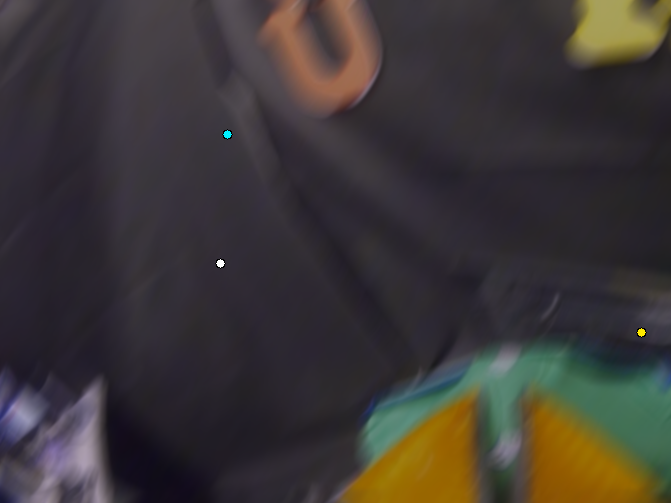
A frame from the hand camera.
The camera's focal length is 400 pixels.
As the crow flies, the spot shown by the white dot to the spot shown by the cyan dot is 0.394 meters.
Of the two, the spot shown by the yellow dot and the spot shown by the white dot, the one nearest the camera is the spot shown by the yellow dot.
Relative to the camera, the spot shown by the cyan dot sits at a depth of 1.041 meters.
